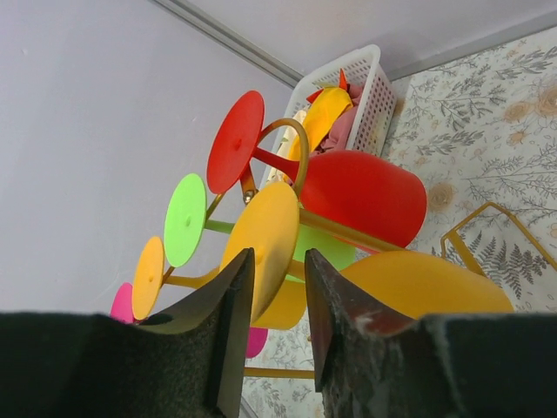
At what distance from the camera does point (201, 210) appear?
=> Estimated at 253 millimetres.
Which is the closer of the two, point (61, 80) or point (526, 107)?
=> Point (526, 107), it seems.
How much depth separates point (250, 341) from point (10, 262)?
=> Looks like 189 millimetres.
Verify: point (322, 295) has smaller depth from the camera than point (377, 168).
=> Yes.
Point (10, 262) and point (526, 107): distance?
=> That's roughly 832 millimetres.
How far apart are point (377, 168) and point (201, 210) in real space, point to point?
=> Estimated: 141 millimetres.
